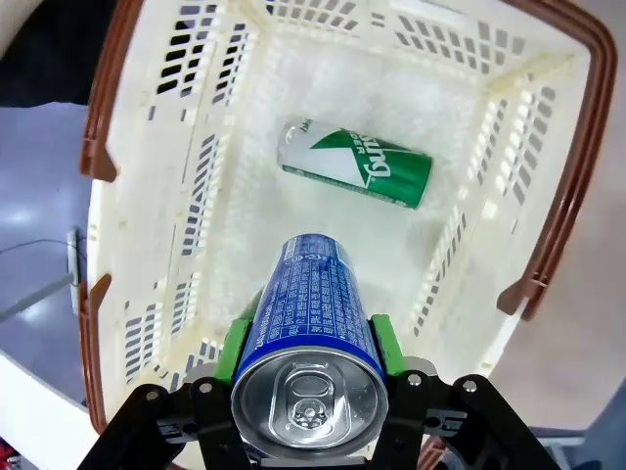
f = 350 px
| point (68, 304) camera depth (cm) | 162.8 |
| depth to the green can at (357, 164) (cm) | 29.2 |
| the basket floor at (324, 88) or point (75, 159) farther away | point (75, 159) |
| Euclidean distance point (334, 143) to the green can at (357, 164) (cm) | 2.7 |
